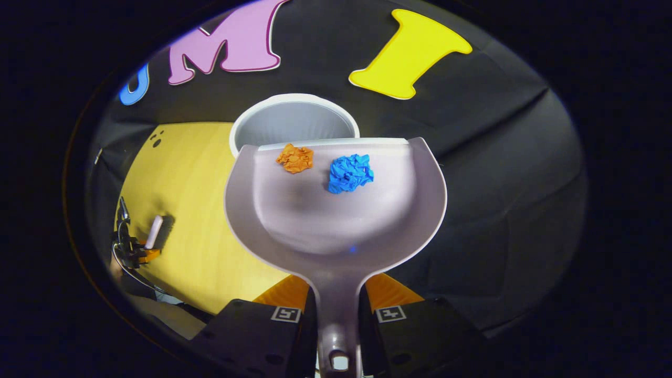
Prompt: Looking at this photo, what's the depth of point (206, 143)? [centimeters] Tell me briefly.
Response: Estimated at 25.7 cm.

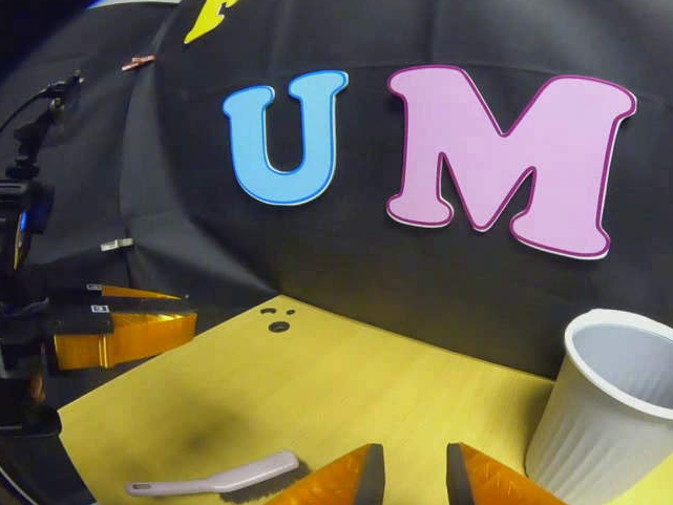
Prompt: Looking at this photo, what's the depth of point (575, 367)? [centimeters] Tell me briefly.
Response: Estimated at 22.2 cm.

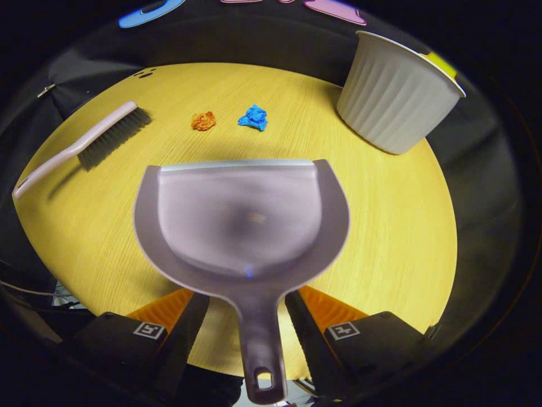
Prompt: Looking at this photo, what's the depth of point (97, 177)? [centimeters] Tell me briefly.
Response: Estimated at 17.4 cm.

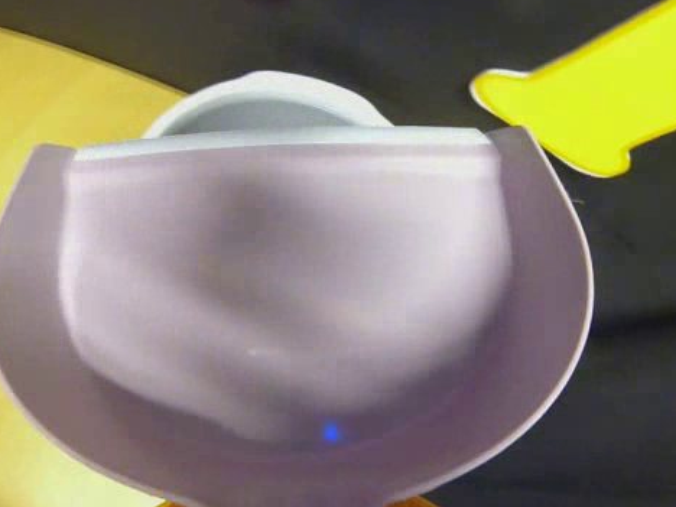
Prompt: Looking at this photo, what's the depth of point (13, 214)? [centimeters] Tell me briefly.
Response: Estimated at 14.6 cm.

